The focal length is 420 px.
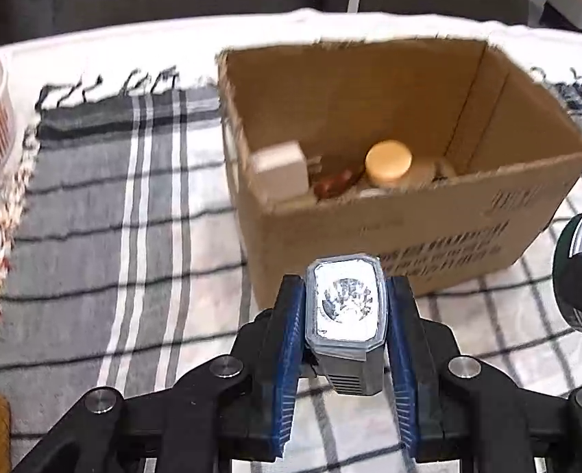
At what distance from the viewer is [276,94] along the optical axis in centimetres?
30.2

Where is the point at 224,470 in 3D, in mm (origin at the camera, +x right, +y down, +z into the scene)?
(-13, 41, 66)

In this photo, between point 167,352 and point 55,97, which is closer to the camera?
point 167,352

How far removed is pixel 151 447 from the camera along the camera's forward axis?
73 millimetres

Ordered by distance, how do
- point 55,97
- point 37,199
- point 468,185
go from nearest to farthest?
point 468,185
point 37,199
point 55,97

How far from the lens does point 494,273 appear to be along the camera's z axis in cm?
34.8

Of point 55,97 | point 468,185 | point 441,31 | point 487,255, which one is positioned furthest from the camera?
point 441,31

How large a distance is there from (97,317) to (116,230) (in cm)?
8.4

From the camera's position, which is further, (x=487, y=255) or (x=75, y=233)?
(x=75, y=233)

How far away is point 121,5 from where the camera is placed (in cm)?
55.2

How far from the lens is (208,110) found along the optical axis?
45.1 cm

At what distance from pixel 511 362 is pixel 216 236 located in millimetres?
269

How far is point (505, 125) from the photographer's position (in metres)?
0.32

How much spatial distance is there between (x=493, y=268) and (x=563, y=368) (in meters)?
0.11

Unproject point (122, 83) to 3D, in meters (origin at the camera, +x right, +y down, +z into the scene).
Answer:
(-0.218, -0.184, 0.478)

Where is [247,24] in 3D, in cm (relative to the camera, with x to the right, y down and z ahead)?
(-7.3, -31.3, 57.1)

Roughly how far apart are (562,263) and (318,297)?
8.6 centimetres

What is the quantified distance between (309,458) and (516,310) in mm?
212

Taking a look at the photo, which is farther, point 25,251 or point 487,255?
point 25,251

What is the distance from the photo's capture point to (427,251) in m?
0.26

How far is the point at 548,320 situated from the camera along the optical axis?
0.32 metres

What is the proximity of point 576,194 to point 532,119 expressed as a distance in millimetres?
191

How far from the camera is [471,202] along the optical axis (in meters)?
0.22
